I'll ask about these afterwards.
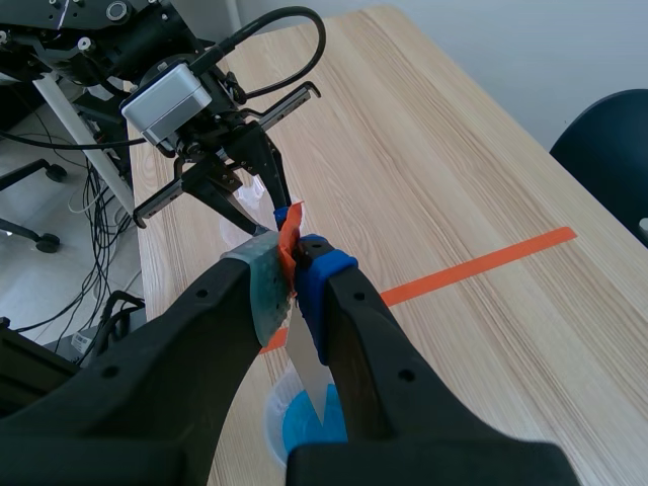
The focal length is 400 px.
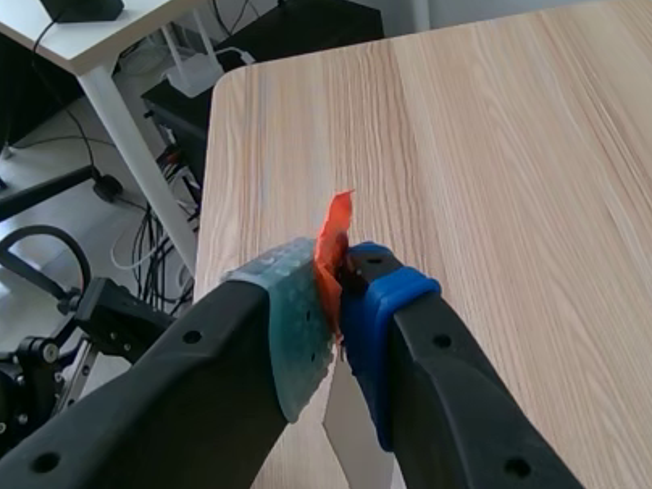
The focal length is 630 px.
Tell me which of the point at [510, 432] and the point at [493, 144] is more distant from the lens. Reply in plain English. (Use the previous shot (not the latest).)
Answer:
Farther: the point at [493, 144]
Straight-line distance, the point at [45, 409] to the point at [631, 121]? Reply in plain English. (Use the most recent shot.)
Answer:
Straight line: 0.508 m.
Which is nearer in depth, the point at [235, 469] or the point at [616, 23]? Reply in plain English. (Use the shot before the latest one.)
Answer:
The point at [235, 469] is the nearer one.
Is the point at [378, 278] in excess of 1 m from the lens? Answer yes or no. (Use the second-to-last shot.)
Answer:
No.
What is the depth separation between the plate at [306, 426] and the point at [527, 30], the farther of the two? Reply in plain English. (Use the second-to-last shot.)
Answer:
The gap is 0.555 m.
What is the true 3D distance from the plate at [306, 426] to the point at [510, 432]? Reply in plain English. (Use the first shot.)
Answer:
Looks like 0.197 m.
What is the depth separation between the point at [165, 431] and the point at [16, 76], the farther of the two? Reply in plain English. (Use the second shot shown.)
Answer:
Roughly 1.200 m farther from the camera.
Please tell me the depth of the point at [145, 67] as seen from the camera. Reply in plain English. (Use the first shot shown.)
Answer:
0.281 m or so.
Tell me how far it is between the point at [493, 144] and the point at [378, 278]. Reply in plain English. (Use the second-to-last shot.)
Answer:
Best guess: 0.295 m.
